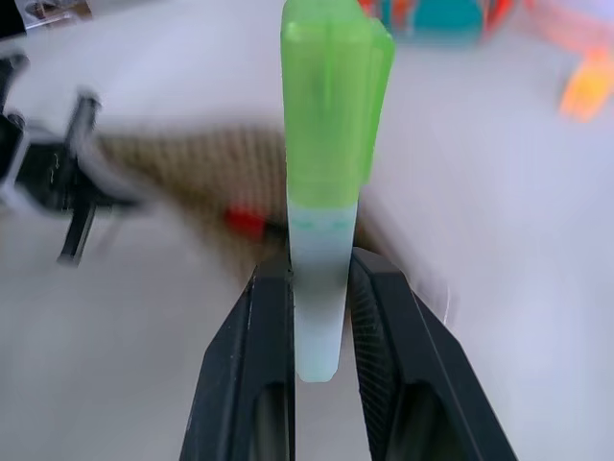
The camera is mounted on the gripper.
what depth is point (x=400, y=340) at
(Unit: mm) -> ~62 millimeters
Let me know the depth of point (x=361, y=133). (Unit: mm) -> ~72 millimeters
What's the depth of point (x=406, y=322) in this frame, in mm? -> ~65 millimeters
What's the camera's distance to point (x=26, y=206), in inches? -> ~10.5 inches
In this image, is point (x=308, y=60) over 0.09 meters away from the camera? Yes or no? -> no
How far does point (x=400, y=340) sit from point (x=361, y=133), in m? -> ~0.038 meters
